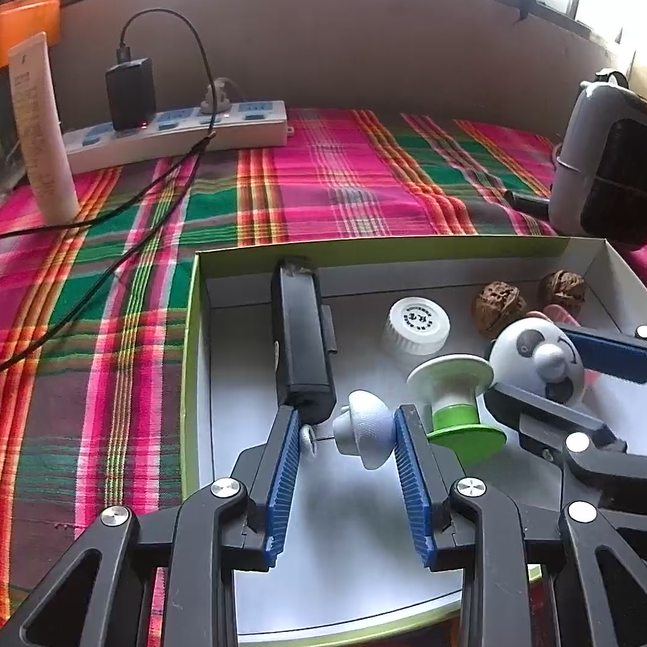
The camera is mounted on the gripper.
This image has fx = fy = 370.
From the camera's view, would pushing the green-and-white spool at pixel (458, 402) on its right side make it slide toward the white power strip at pixel (177, 132)? yes
If a depth image from this camera shows near things brighter, would the white power strip at pixel (177, 132) appear brighter than the white cap at pixel (416, 328)? no
From the viewpoint of someone facing the lens, which side is the white cap at pixel (416, 328) on when compared to the black charger at pixel (130, 92), right or left? left
Which side of the black charger at pixel (130, 92), right or left from the camera's view, can a gripper come in from sideways with no risk of bumping the green-and-white spool at pixel (458, 402)? left
If the small white mushroom-shaped knob at pixel (369, 429) were turned to face the white power strip at pixel (177, 132), would it be facing to the right or left in the photo? left
